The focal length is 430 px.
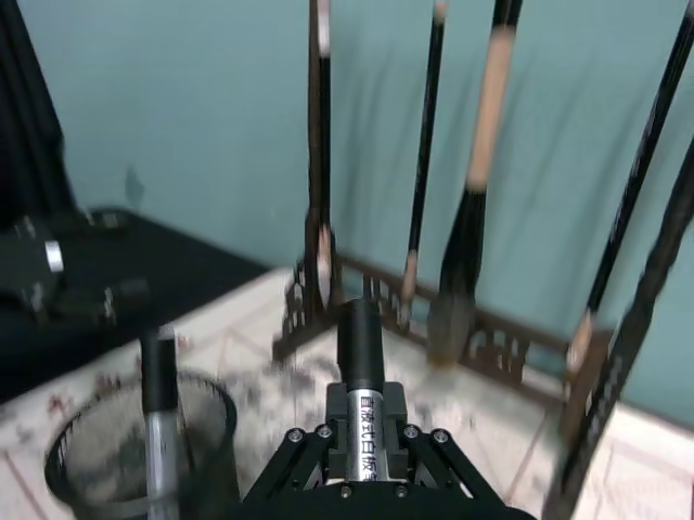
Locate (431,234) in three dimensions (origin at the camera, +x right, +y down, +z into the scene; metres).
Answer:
(0.088, -0.028, 0.454)

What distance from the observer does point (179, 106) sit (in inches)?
22.92

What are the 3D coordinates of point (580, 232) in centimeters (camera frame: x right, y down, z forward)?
(20.2, -2.5, 36.7)

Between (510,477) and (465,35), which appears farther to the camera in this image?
(465,35)

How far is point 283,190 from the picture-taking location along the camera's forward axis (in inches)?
21.39

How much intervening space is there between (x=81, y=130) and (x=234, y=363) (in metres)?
0.643

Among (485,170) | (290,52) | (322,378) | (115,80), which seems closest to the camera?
(485,170)

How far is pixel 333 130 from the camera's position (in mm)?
477

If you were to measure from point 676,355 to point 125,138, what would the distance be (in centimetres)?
77.4

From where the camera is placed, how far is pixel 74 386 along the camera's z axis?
0.327 metres

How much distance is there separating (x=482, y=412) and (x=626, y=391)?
12.3 centimetres

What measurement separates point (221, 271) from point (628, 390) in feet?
1.362

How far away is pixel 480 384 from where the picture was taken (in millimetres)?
337

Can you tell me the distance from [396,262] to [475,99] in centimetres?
19.6

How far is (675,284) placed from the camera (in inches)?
12.97

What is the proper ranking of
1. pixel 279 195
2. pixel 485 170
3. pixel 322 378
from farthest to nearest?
pixel 279 195, pixel 322 378, pixel 485 170

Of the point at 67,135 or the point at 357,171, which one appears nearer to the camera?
the point at 357,171

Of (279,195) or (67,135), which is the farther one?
(67,135)

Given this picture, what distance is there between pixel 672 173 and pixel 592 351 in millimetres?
153

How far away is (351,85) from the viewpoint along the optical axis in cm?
44.0

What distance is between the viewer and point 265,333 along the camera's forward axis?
383 millimetres

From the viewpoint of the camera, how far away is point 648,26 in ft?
0.951

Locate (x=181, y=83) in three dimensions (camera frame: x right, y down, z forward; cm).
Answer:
(-22.1, -23.5, 56.1)
